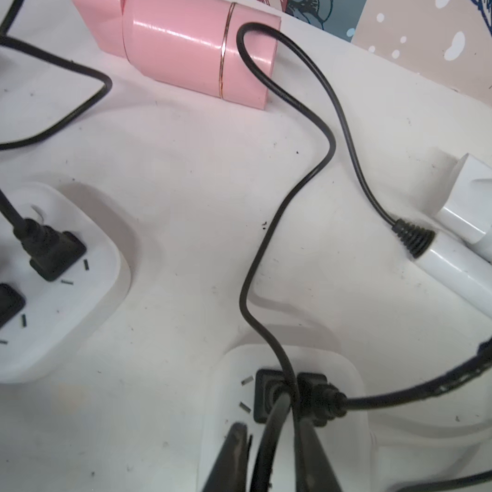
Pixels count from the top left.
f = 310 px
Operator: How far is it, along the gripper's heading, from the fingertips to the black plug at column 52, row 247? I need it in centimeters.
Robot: Approx. 9.0 centimeters.
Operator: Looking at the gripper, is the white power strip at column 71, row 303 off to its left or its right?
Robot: Left.
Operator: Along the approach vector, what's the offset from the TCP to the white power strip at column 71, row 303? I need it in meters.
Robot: Approx. 0.087 meters.
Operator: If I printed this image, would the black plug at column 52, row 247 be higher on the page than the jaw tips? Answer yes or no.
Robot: Yes.
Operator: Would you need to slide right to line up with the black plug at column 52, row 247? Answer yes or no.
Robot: No.
